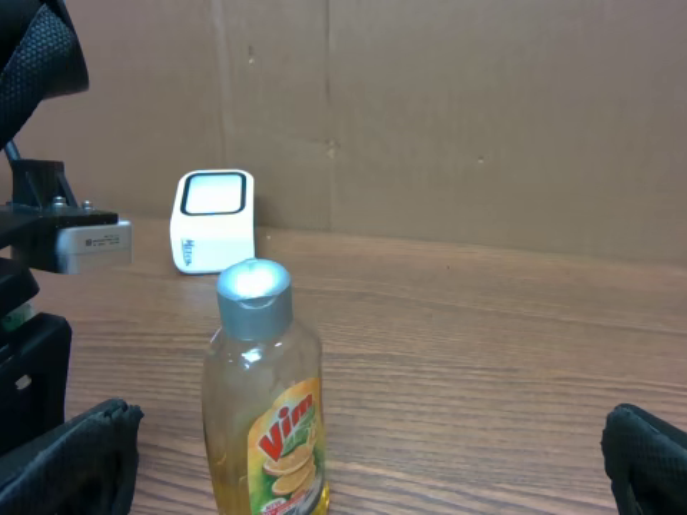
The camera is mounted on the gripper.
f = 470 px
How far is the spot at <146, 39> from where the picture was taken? 61.0 centimeters
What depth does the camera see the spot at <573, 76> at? 50.2 centimeters
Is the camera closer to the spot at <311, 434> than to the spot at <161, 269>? yep
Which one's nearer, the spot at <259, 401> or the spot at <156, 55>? the spot at <259, 401>
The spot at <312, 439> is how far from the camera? 22.8 centimeters
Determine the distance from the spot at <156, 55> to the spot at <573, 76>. 51.5 centimeters
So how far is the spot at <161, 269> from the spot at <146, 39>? 30.0 centimeters
